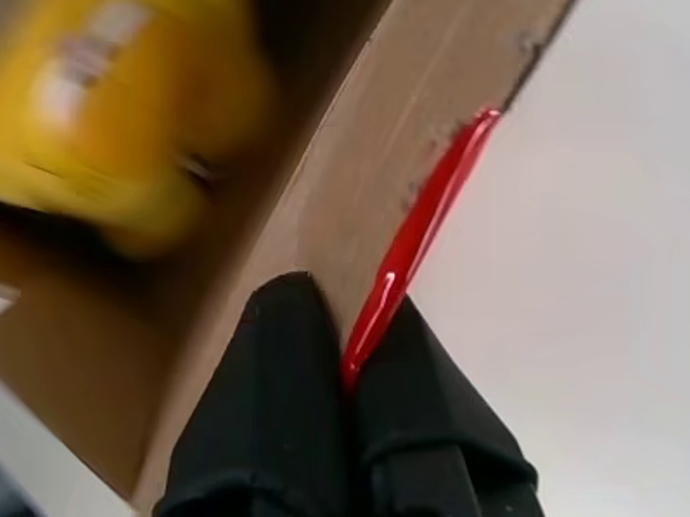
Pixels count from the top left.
Query: Which lies at the greater depth: the surface at (x=410, y=379) or the surface at (x=312, y=268)?
Result: the surface at (x=312, y=268)
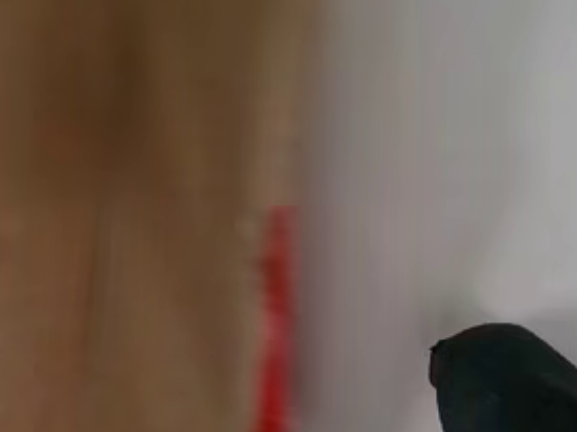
Query: Which lies at the greater depth: the surface at (x=426, y=296) or the surface at (x=521, y=420)?
Result: the surface at (x=426, y=296)
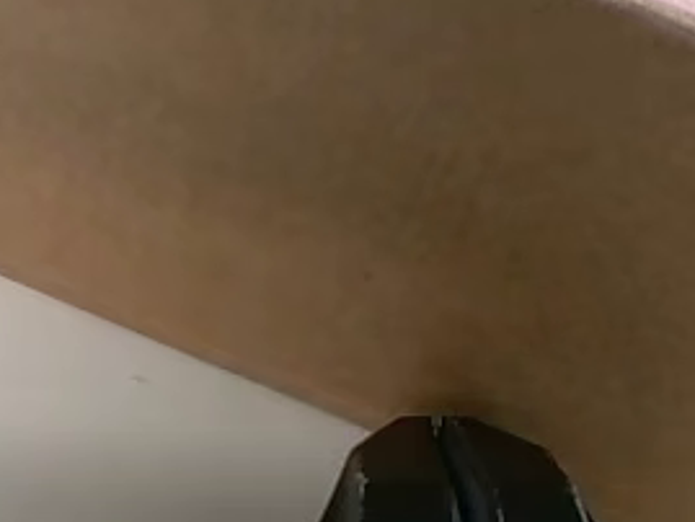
Query: Which lies at the greater depth: the surface at (x=399, y=347) or the surface at (x=528, y=86)?
Result: the surface at (x=399, y=347)
